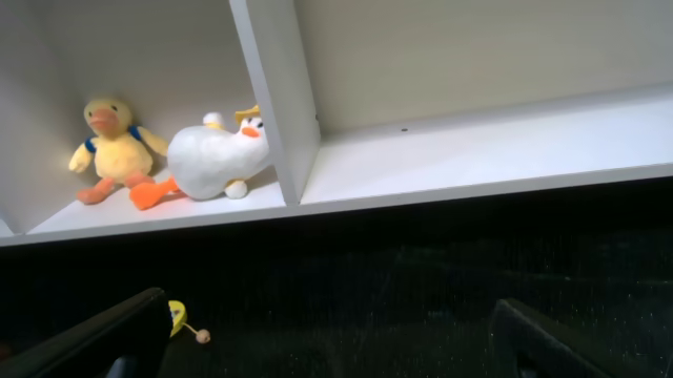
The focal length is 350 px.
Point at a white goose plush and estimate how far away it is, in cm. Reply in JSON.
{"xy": [218, 158], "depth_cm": 33.6}
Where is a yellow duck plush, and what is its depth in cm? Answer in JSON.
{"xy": [122, 161], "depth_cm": 42.3}
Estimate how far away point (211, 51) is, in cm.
43.8
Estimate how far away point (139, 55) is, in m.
0.443
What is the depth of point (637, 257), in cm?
30.3
